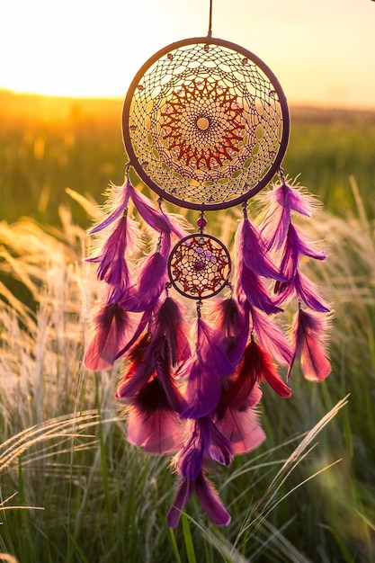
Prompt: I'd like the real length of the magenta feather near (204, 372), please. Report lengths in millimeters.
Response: approximately 105 millimeters

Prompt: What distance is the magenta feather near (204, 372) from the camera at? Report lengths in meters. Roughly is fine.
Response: approximately 1.32 meters

